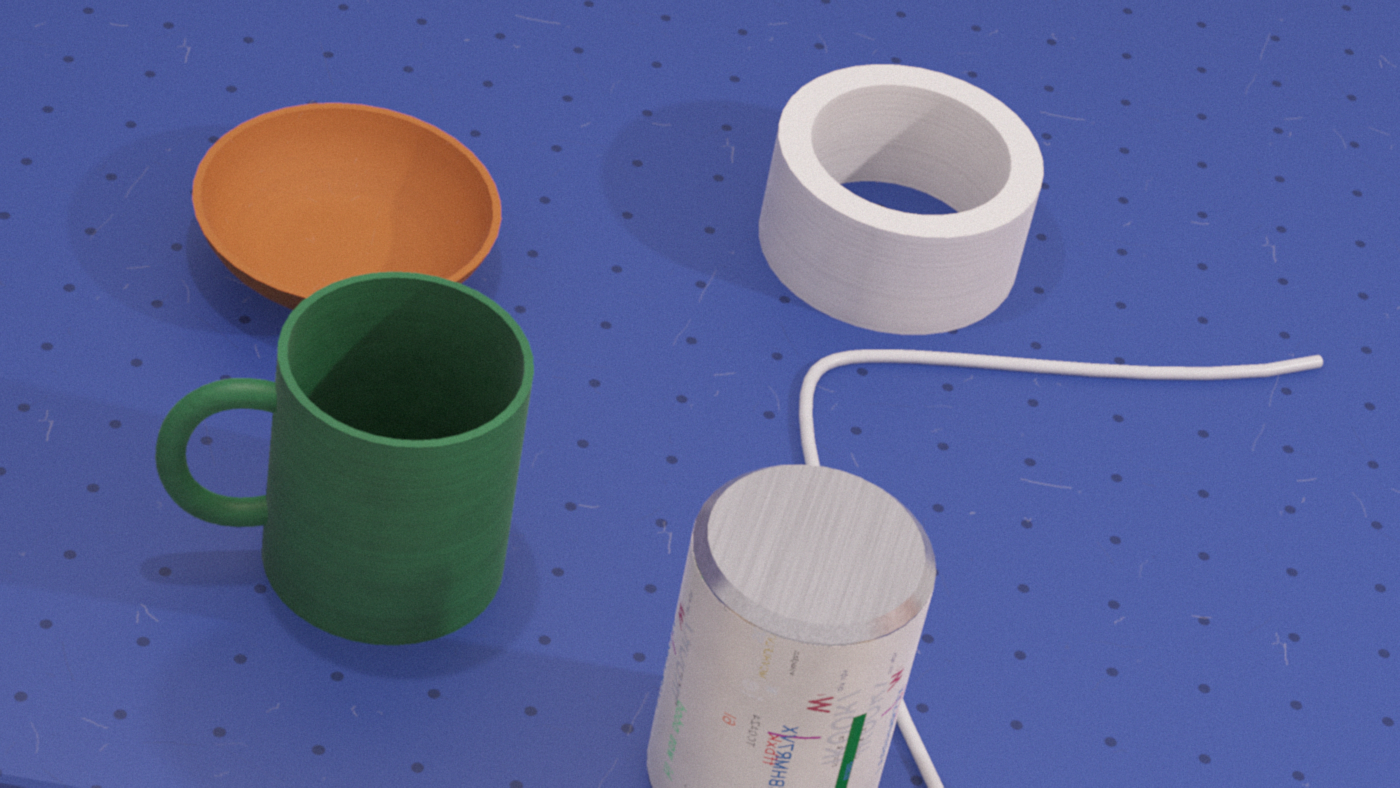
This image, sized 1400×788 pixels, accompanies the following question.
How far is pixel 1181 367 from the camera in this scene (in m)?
1.250

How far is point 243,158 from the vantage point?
48.57 inches

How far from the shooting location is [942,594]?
115.2cm

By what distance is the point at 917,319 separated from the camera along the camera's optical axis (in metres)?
1.243

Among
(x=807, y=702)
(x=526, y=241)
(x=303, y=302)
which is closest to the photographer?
(x=807, y=702)

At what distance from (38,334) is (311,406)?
0.586 ft

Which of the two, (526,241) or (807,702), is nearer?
(807,702)

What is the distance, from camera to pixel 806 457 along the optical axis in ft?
3.893

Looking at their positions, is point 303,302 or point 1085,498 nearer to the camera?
point 303,302

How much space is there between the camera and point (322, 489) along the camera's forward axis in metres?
1.058

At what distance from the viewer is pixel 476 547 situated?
108.4 cm

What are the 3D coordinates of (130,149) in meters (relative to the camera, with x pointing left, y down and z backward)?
(0.213, -0.092, -1.259)

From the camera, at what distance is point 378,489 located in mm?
1049

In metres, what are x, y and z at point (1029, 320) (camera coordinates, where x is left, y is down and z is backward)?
(-0.124, -0.028, -1.263)

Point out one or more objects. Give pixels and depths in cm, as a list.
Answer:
- mug [363,496]: 105.2 cm

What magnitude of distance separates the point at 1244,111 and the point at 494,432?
45.4cm

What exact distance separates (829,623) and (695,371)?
0.815ft

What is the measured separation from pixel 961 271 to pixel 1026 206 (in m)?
0.034
